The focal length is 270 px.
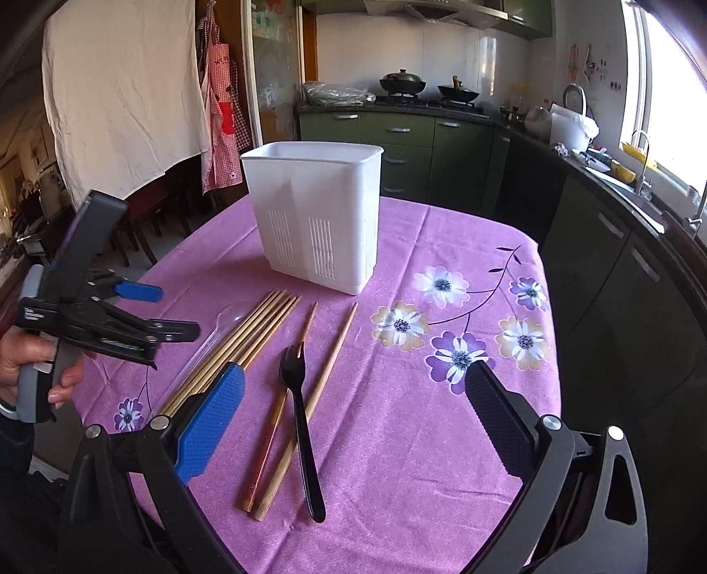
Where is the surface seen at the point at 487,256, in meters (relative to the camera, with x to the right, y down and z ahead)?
(0.201, -0.051, 0.366)

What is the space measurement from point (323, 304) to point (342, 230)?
0.092 meters

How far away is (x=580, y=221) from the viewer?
25.46 inches

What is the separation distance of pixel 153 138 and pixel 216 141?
345mm

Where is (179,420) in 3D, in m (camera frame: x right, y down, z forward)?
(-0.057, 0.042, 0.069)

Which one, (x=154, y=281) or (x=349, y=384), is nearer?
(x=349, y=384)

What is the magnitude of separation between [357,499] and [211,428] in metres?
0.144

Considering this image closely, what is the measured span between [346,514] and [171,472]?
0.535 ft

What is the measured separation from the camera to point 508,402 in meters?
0.076

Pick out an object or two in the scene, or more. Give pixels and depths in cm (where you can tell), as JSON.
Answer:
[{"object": "table", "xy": [442, 442], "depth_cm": 18.9}, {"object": "clear plastic spoon", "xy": [221, 327]}, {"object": "black plastic fork", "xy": [301, 424], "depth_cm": 19.7}, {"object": "hanging white cloth", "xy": [124, 88]}, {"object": "white slotted utensil holder", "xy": [318, 212], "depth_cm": 25.0}]

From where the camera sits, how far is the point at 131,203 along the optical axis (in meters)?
1.219

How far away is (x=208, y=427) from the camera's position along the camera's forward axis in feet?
0.255

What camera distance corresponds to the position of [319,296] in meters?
0.316

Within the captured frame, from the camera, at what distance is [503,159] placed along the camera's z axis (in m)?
1.257

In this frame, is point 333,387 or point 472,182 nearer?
point 333,387

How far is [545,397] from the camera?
0.665ft

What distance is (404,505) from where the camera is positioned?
15.3cm

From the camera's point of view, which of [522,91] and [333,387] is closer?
[333,387]
